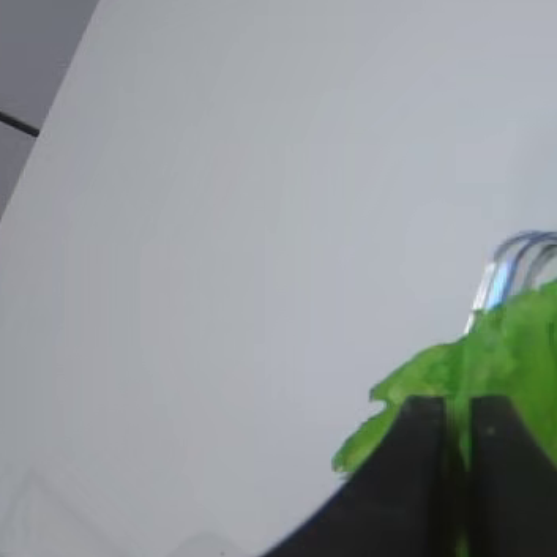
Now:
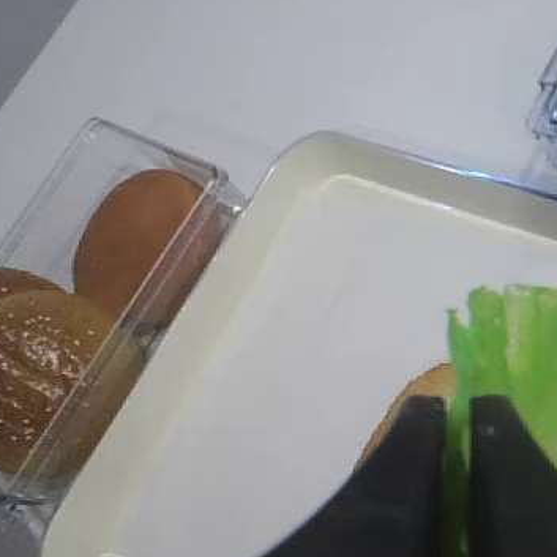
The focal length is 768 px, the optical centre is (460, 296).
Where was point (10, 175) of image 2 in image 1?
out of view
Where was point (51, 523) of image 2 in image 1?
out of view
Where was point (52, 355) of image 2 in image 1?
out of view
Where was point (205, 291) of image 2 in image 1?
out of view
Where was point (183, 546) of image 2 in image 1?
out of view
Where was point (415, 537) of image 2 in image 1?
on the gripper
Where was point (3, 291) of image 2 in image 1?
out of view
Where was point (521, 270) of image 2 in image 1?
out of view
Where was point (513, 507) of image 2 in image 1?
on the gripper
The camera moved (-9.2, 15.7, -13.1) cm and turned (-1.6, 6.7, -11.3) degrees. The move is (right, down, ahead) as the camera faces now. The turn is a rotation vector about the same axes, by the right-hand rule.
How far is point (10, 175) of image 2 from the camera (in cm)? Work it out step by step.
Match in image 1: out of view, so can't triangulate
Estimated depth ≈ 57.7 cm
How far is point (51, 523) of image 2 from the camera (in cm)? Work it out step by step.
Match in image 1: out of view, so can't triangulate
Estimated depth ≈ 35.6 cm
